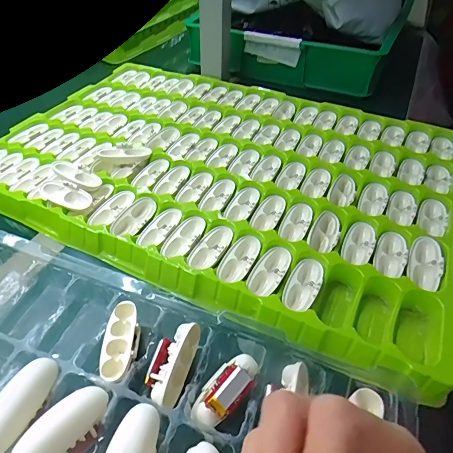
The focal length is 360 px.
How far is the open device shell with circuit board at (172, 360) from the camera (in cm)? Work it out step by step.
Edges: (193, 322), (162, 406)
Actual size ~ 6.8 cm
Size in pixels = sqrt((193 - 162)**2 + (406 - 322)**2) = 90 px
Distance = focal length * actual size / size in pixels = 360 * 6.8 / 90 = 27.2 cm
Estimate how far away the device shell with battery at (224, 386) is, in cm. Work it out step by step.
Edges: (252, 356), (199, 423)
Actual size ~ 6.1 cm
Size in pixels = sqrt((252 - 199)**2 + (423 - 356)**2) = 85 px
Distance = focal length * actual size / size in pixels = 360 * 6.1 / 85 = 25.8 cm
